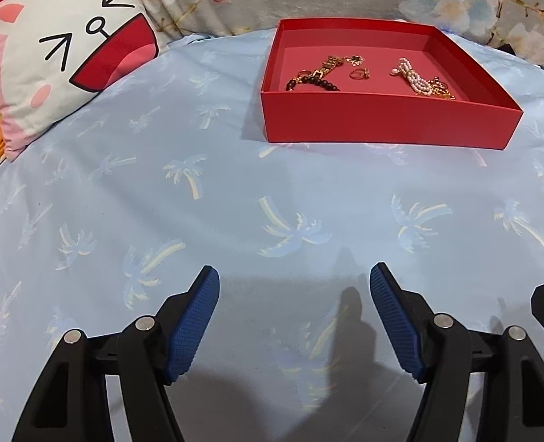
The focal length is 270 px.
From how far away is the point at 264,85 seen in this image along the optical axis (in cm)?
19.6

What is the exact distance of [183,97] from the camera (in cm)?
29.7

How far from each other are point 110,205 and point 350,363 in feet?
0.65

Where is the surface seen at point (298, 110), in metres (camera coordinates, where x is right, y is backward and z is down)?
(0.019, -0.193, -0.083)

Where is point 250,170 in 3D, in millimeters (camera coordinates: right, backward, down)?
(-16, -202, -38)

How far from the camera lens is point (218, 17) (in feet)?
1.39

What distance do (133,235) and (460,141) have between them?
276 mm

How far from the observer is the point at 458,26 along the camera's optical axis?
1.088ft

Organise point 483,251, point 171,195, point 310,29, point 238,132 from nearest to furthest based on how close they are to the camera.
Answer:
point 483,251, point 171,195, point 238,132, point 310,29

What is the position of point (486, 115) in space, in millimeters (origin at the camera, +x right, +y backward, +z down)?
(182, -166, -86)

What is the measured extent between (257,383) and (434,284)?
10.5cm

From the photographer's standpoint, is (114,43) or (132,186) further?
(114,43)

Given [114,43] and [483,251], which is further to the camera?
[114,43]

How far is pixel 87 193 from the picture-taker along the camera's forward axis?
20.5 centimetres

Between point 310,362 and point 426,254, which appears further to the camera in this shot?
point 426,254

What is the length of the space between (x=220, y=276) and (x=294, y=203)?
67mm

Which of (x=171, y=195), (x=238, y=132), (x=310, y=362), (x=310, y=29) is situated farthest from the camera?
(x=310, y=29)

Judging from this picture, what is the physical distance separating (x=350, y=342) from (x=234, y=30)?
562mm

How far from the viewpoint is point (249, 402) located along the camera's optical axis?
10.5cm

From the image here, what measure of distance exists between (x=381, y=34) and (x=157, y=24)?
469 mm

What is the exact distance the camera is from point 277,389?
108 mm

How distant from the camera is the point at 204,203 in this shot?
0.606 feet

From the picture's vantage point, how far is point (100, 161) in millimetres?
233
